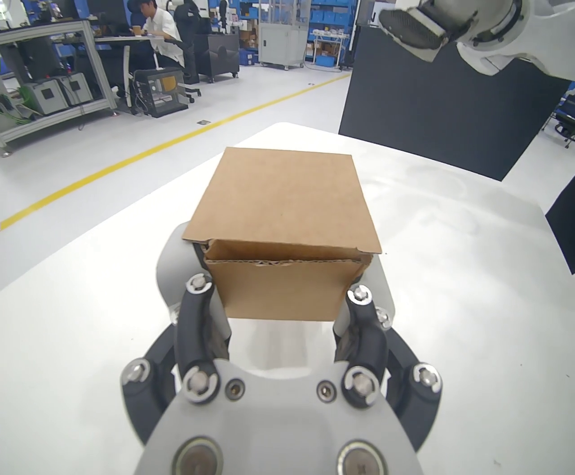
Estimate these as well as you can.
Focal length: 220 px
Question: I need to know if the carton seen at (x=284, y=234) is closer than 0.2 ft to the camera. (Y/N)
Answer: N

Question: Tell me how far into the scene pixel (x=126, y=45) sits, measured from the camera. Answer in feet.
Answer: 6.6

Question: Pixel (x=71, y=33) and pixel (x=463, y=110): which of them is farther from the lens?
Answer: pixel (x=71, y=33)

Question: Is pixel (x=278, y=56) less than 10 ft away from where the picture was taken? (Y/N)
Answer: N

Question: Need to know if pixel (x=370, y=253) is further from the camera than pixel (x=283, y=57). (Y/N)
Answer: N

